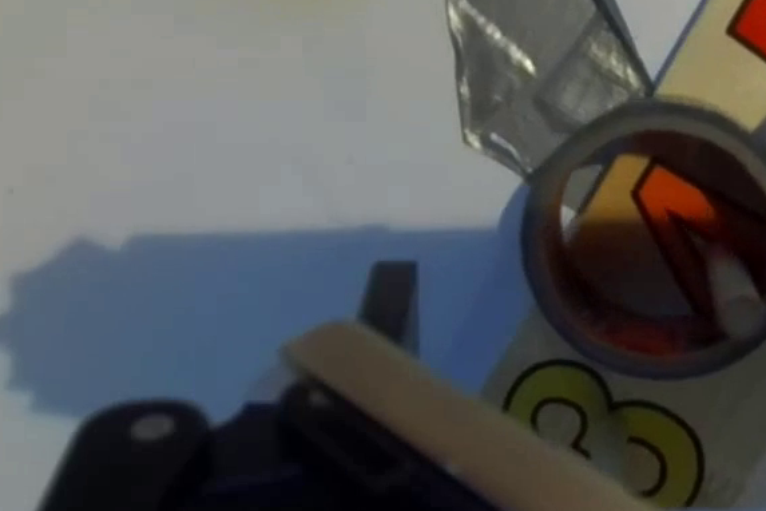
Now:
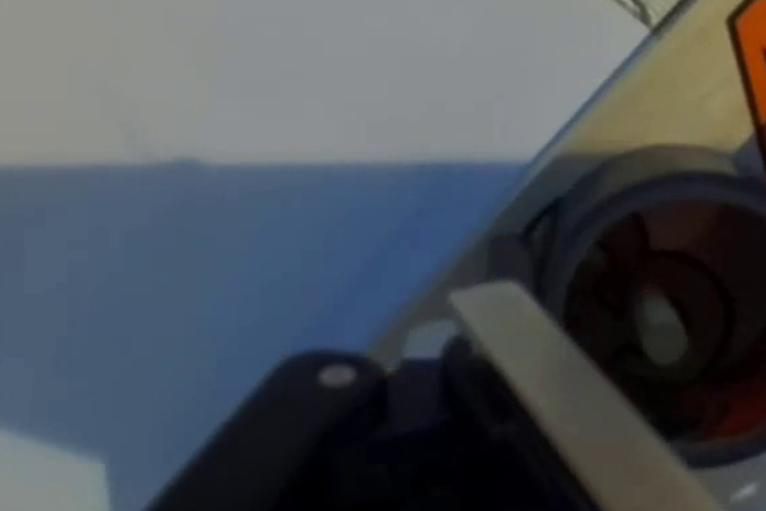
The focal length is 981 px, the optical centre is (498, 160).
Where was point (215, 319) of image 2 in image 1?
hidden
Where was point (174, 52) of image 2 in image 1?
[146, 228]
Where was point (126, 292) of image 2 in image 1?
hidden
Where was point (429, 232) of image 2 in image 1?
hidden
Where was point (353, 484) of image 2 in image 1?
on the gripper
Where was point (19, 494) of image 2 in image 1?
out of view
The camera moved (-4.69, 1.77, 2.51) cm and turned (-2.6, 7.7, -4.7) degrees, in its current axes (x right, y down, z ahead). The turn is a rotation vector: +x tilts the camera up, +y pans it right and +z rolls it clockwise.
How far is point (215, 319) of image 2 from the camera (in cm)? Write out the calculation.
Same point in image 1: hidden, so can't triangulate
Depth by eye ≈ 18.4 cm
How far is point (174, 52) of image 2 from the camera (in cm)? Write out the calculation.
Same point in image 1: (146, 228)
Lens distortion: small
With the camera's turn undone = (146, 228) rotated by (2.6, -7.7, 4.7) degrees = (-13, 150)
Parallax in x = -13 - 174 = -187 px
Pixels from centre = -13 - 498 = -511 px
Depth = (focal length * move right - pixels from centre * move ahead) / parallax = (981 * (-4.69) - (-511) * 2.51) / (-187) = (-4600.89 - (-1282.61)) / (-187) = -3318.28 / (-187) = 17.7 cm
